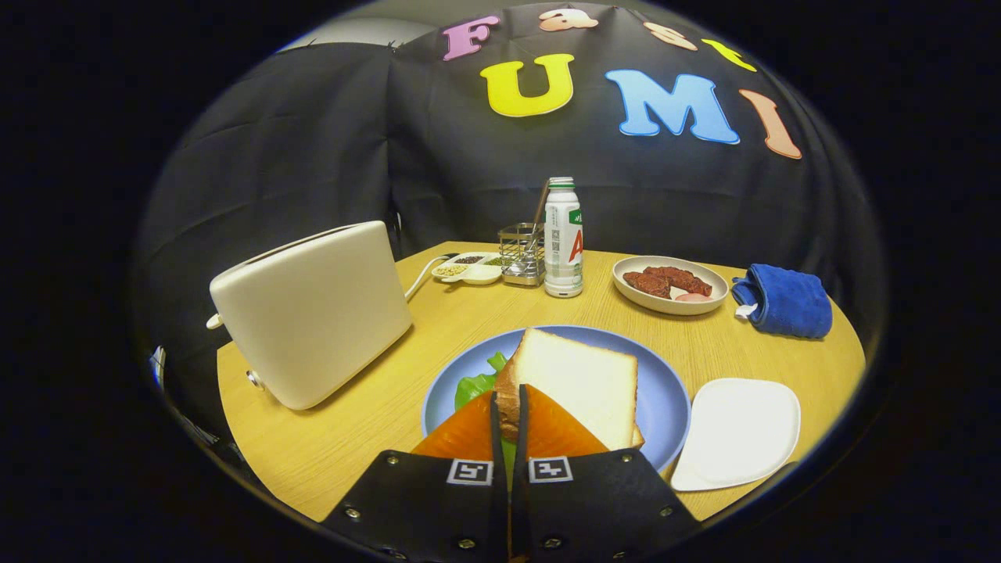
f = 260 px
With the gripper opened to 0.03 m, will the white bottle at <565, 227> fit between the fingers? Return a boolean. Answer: false
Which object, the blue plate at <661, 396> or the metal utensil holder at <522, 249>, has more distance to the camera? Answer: the metal utensil holder
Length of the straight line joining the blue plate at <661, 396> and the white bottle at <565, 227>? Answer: about 26.9 cm
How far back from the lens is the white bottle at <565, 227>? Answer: about 34.0 cm
